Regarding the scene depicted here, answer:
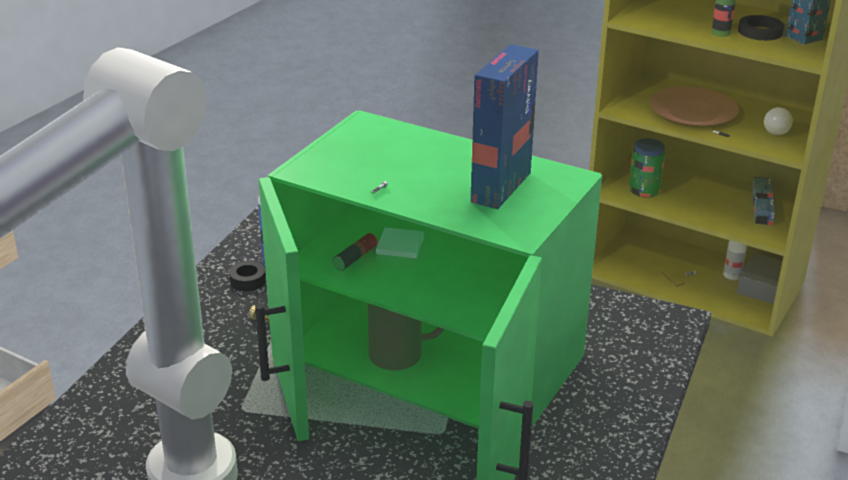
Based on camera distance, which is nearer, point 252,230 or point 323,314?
point 323,314

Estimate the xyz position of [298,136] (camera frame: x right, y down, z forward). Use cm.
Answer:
(-44.4, -36.6, 418.9)

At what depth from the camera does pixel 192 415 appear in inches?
51.05

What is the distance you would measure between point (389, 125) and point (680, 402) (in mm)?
528

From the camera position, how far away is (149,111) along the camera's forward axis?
3.589 ft

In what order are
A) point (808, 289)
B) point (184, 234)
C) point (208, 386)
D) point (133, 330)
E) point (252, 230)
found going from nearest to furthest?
point (184, 234) < point (208, 386) < point (133, 330) < point (252, 230) < point (808, 289)

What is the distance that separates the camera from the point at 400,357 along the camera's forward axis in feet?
5.132

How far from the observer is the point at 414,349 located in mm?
1571

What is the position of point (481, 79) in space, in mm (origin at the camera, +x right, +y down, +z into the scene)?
(64, -178, 1316)

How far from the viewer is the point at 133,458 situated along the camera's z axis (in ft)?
4.720

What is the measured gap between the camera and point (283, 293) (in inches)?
54.43

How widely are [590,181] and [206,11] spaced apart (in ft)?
12.509

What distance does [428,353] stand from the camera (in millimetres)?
1606

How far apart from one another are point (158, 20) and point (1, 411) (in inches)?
91.75

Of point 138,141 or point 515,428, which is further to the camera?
point 515,428

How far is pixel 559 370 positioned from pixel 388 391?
0.732ft

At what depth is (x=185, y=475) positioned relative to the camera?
136.5cm
